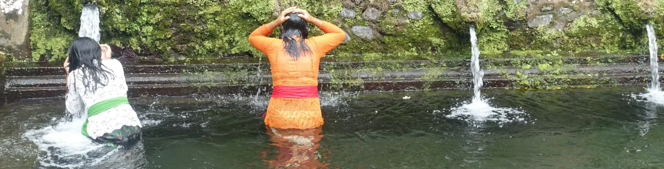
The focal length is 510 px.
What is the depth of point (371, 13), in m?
6.97
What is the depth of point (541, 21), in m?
7.09
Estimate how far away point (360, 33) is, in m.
7.04
